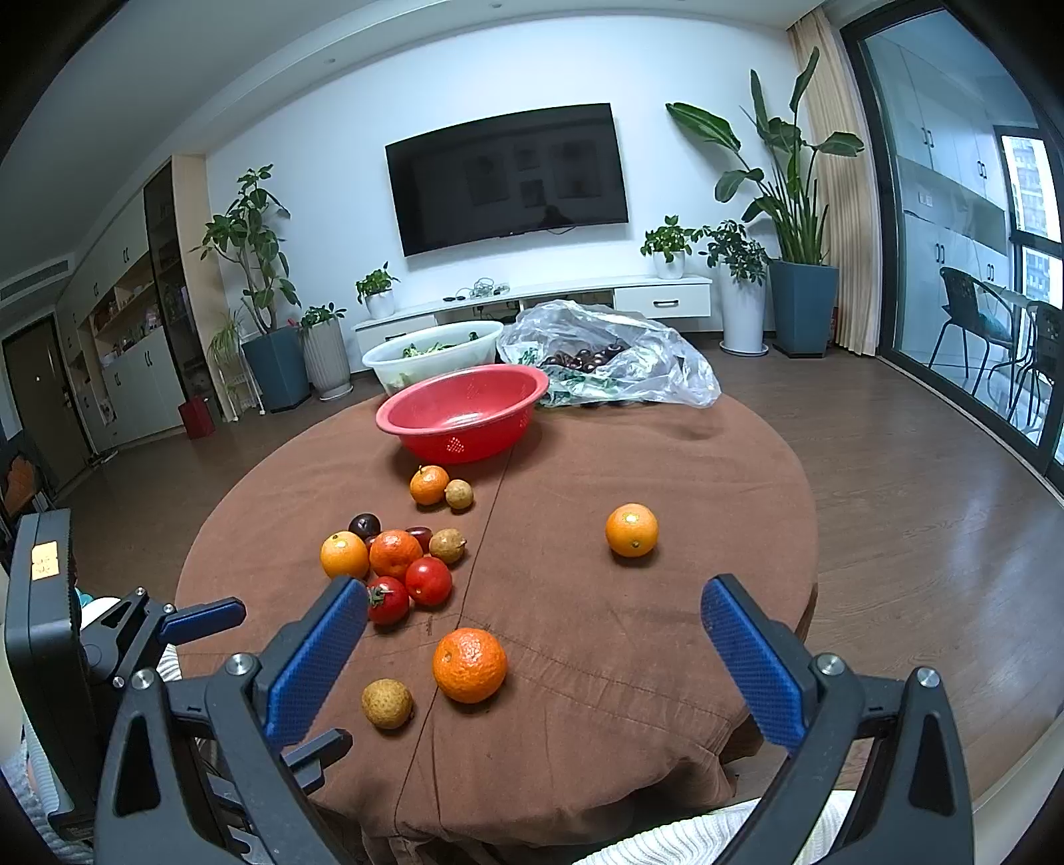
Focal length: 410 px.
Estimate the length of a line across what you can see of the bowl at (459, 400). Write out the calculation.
Actual size: about 14.8 cm
Edges: (389, 433), (537, 399)
Apparent size = sqrt((537 - 389)^2 + (433 - 399)^2) = 152 px
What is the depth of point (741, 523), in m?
0.279
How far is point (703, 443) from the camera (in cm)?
39.1
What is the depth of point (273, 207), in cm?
208.9
